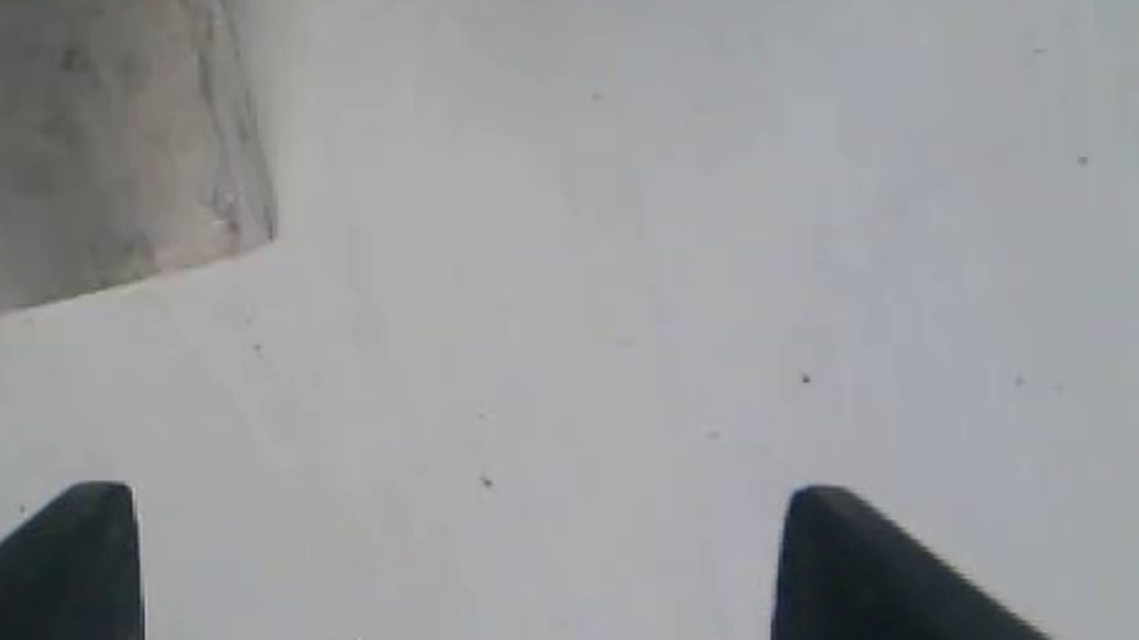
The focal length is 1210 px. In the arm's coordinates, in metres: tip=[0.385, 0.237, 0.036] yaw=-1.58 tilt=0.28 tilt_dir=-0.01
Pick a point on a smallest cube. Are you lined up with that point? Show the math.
Smallest cube: at (52, 109)
Going straight down, the gripper lands at: (444, 423)
Offset right in the picture ≈ -0.042 m
Offset up in the picture ≈ 0.045 m
Picture right, in the arm's axes = (cos(yaw), sin(yaw)) = (cos(-1.58), sin(-1.58)) = (-0.009, -1.000)
Picture up, in the arm's axes = (-sin(yaw), cos(yaw)) = (1.000, -0.009)
Move = offset right × picture right + offset up × picture up = -0.042 × (-0.009, -1.000) + 0.045 × (1.000, -0.009) = (0.045, 0.042) m
Goal = tip + move = (0.385, 0.237) + (0.045, 0.042) = (0.430, 0.279) m
Distance to move = √(0.045² + 0.042²) = 0.062 m
Lined up (within 0.02 m)? 0.062 ≥ 0.02, so no
